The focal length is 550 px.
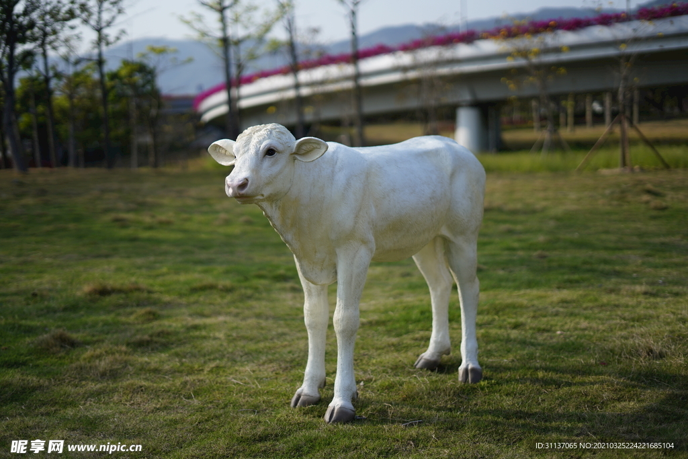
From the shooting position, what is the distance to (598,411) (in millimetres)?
3953

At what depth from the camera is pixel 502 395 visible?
4328 mm

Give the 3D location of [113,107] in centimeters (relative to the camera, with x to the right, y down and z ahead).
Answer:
(-1380, -733, 3325)

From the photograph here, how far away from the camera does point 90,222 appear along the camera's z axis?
457 inches

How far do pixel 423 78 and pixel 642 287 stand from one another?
16.9 m

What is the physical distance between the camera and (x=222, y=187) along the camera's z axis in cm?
1808

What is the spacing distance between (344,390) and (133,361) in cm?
224

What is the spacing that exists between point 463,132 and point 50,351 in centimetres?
2061

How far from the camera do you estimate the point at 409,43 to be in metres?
23.5

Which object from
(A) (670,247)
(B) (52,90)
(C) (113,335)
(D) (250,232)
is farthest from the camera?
(B) (52,90)

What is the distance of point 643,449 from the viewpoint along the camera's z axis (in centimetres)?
342

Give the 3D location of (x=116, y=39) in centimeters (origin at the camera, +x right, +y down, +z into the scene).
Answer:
(-933, -780, 2275)

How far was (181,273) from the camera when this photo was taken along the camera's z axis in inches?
331

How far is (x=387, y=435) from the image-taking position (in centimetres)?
374

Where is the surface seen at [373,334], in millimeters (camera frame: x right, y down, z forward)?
(312, 1120, 5922)

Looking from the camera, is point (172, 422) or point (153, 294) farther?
point (153, 294)

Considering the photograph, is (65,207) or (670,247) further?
(65,207)

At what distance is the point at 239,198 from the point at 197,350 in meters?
2.58

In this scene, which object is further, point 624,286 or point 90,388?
point 624,286

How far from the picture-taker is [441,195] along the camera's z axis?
4535 millimetres

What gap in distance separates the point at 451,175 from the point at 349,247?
1.27 meters

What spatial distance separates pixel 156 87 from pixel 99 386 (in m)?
30.9

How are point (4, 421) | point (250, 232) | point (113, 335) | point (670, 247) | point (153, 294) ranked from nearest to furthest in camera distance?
point (4, 421) < point (113, 335) < point (153, 294) < point (670, 247) < point (250, 232)
